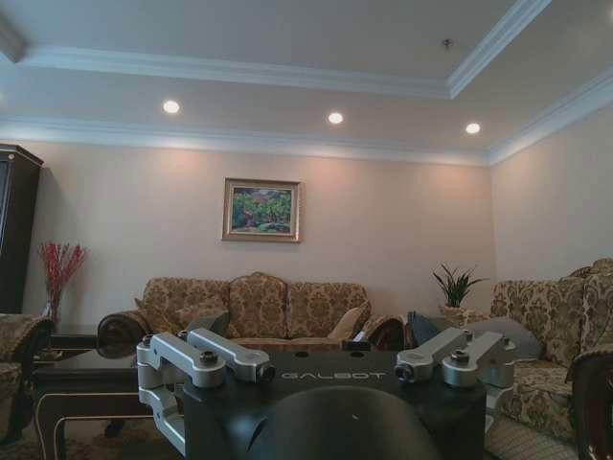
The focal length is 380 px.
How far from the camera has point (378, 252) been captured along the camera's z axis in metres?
3.763

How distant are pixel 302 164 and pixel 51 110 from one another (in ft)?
7.778

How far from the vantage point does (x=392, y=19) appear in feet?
7.715

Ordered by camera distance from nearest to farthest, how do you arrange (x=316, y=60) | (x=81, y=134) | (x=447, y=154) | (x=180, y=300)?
(x=316, y=60), (x=180, y=300), (x=81, y=134), (x=447, y=154)

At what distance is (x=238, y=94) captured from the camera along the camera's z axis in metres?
3.058

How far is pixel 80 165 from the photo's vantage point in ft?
11.634

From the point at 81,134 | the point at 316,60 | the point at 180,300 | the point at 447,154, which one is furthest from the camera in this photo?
the point at 447,154

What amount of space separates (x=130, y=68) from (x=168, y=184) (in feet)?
3.770

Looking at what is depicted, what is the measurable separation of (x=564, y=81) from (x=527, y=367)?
2.236 m

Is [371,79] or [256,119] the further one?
[256,119]

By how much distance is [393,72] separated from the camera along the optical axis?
291.9cm

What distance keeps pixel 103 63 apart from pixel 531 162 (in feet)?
12.215

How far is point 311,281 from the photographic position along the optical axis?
3.638m

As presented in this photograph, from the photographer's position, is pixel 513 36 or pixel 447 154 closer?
pixel 513 36

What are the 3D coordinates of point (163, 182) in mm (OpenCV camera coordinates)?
(-1339, -491, 3621)

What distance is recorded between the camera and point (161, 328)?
258.9 cm

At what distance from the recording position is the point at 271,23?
2.409 meters

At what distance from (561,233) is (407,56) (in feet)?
6.322

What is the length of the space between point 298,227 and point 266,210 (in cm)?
35.4

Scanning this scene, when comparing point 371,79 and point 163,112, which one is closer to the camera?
point 371,79

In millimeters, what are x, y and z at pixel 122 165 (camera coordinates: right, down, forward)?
(-1733, -656, 3599)

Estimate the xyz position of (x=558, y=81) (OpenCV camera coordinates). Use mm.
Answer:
(1959, -1152, 2814)

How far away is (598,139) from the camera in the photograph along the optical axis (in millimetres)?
2783
